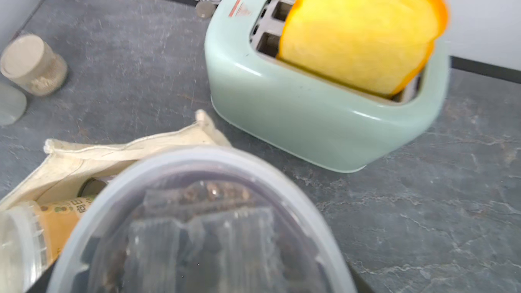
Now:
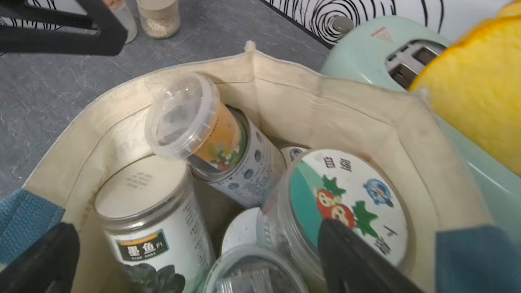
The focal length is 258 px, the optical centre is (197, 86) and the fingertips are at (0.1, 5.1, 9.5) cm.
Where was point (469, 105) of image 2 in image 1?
[327, 53]
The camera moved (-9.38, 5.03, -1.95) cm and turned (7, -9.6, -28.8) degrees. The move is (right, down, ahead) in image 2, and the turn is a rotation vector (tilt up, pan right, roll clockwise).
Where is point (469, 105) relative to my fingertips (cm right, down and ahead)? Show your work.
In image 1: (327, 53)
Lens distortion: small
Without the rotation = (327, 53) rotated by (-7, 9.6, 28.8) degrees = (378, 167)
Shift in x = 378 - 469 = -91 px
Pixels from centre = 378 - 197 = 181 px
Depth = (focal length * move right - pixels from centre * move ahead) / shift = (258 * (-9.38) - 181 * (-1.95)) / (-91) = (-2420.04 - (-352.95)) / (-91) = -2067.09 / (-91) = 22.7 cm
Right of the camera ~ 24.0 cm
Down from the camera ~ 1.5 cm
From the fingertips = (right, down, depth) - fingertips = (24.0, 1.5, 22.7) - (0.1, 5.1, 9.5) = (23.9, -3.6, 13.2) cm
Between the fingers? no
